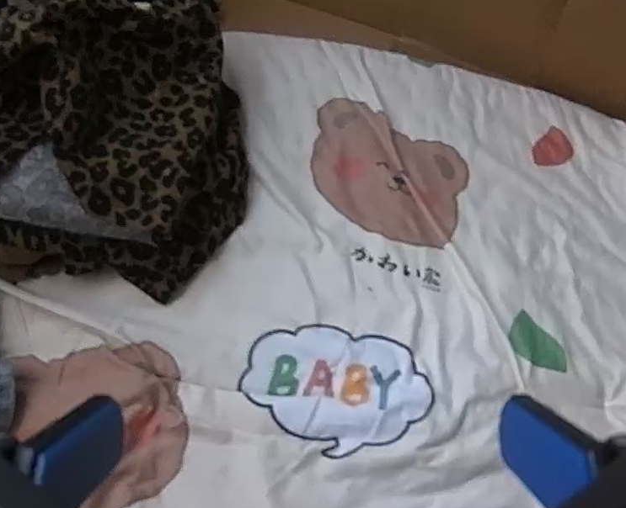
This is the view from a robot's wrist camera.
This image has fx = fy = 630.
Prompt: the depth at point (359, 188)? In m, please. Just the number.
Response: 0.694

Prompt: Please verify whether the lens is less than 0.3 m from the bear-print sheet at (485, 252).
Response: no

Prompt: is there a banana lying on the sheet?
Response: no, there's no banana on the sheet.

Prompt: Using depth, how far is the bear-print sheet at (485, 252) from point (361, 7)? In m, please. Just the number.
Response: 0.420

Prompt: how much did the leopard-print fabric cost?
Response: i can't tell its price from a photo.

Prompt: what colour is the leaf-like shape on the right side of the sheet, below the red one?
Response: it's green.

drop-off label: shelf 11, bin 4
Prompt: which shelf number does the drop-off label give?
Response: shelf 11

